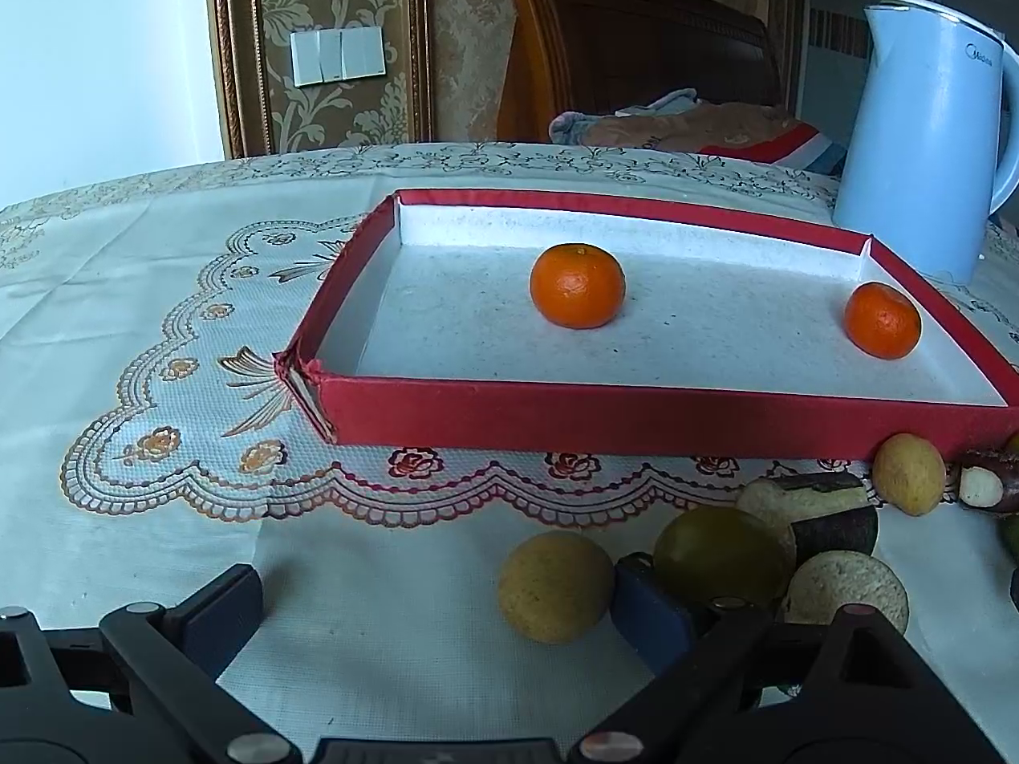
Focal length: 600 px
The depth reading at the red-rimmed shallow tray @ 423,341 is 26 centimetres.
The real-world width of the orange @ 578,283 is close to 4 centimetres.
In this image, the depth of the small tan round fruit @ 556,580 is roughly 14 centimetres.
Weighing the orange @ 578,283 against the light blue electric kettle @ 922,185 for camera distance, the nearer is the orange.
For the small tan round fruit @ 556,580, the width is 3 centimetres.
